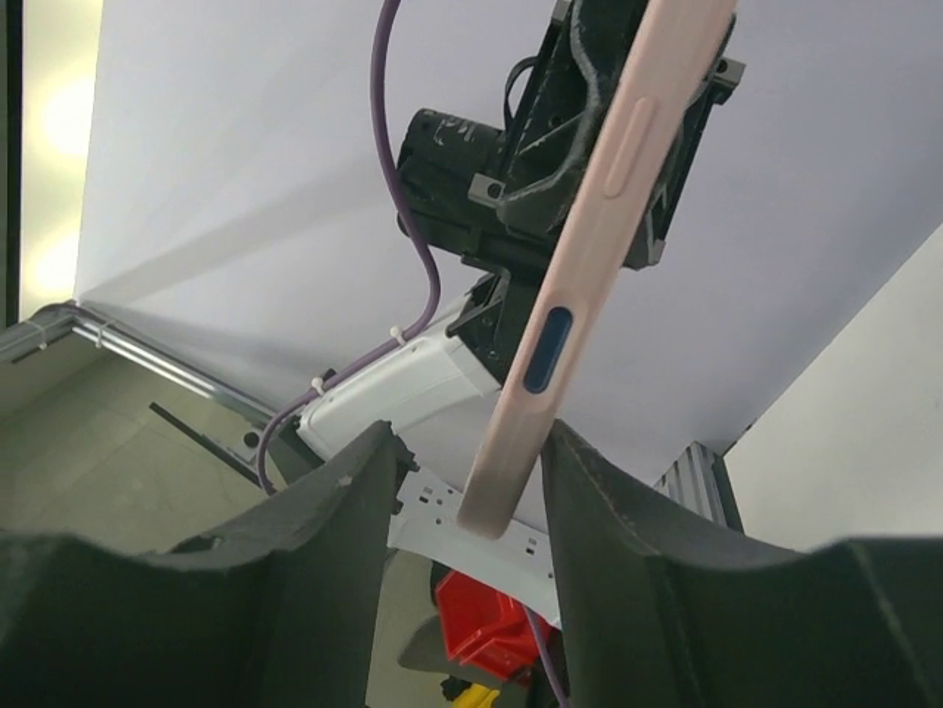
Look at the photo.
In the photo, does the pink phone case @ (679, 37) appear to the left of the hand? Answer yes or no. No.
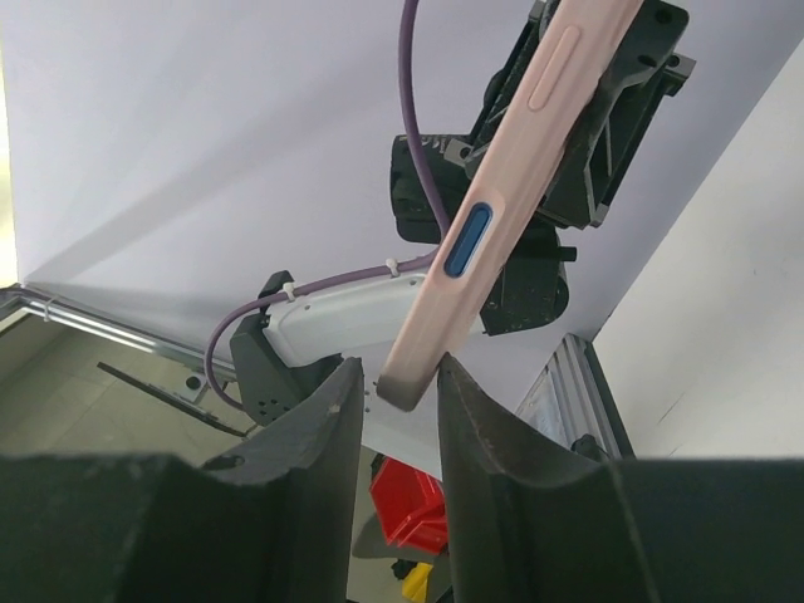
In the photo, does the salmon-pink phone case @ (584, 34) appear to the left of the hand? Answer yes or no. No.
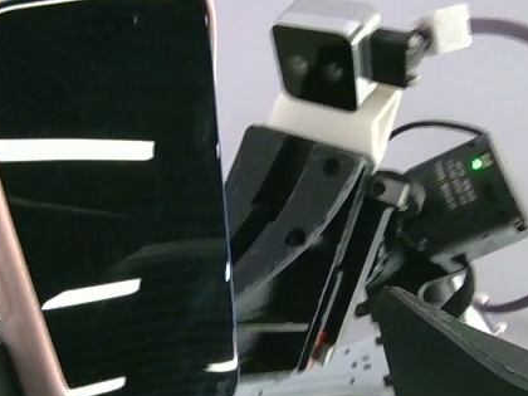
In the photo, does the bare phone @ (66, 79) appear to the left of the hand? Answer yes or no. Yes.
